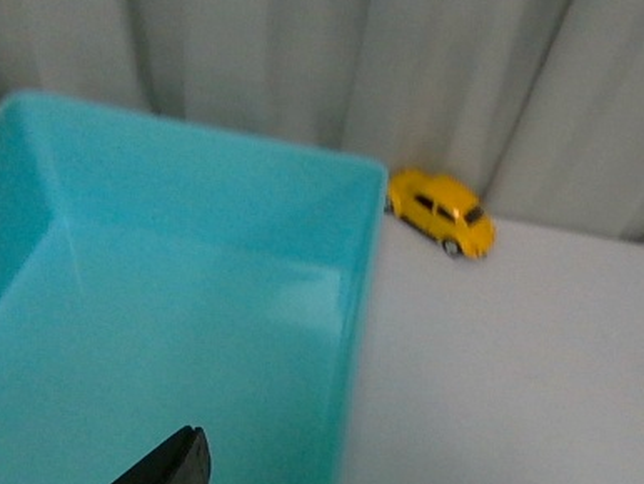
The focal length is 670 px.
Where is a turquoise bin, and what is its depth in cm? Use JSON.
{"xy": [115, 241], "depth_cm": 47.8}
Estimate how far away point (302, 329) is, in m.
0.46
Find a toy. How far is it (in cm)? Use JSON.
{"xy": [437, 206], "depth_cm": 52.1}
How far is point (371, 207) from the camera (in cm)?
43.8
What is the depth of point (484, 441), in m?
0.43
